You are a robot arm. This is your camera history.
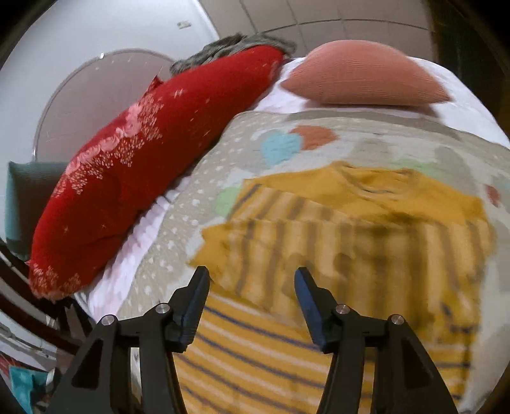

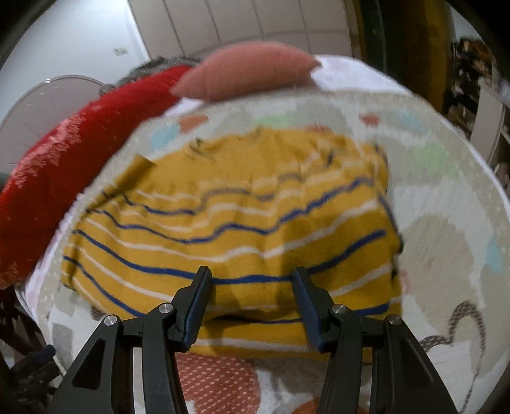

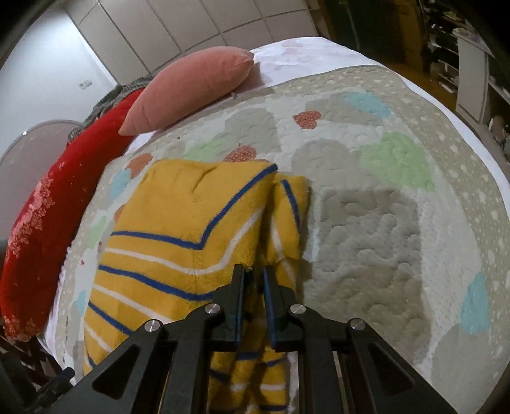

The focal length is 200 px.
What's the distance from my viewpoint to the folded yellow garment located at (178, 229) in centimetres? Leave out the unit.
14.3
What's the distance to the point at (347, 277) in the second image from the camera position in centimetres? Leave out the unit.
10.6
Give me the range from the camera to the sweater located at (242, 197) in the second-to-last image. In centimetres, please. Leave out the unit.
17.2
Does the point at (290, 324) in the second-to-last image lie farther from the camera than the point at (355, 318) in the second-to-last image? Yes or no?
Yes.
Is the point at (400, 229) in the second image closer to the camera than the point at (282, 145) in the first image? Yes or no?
Yes.
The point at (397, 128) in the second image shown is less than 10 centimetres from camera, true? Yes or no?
No.
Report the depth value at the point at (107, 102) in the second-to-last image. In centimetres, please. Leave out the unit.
41.8
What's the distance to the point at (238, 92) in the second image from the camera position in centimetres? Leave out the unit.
47.5
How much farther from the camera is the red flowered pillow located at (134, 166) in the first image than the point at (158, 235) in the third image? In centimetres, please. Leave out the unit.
21.2
